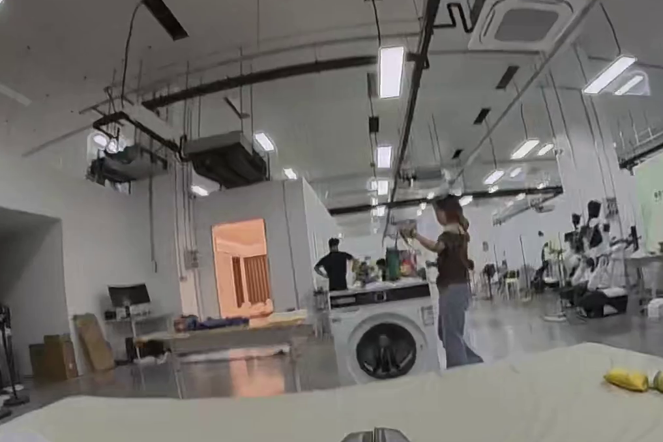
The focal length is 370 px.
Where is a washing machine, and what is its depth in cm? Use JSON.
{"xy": [384, 333], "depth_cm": 215.7}
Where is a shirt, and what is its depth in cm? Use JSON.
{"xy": [332, 263], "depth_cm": 624.7}
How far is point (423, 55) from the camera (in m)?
4.238
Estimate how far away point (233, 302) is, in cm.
724.4
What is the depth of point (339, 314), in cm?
209.3
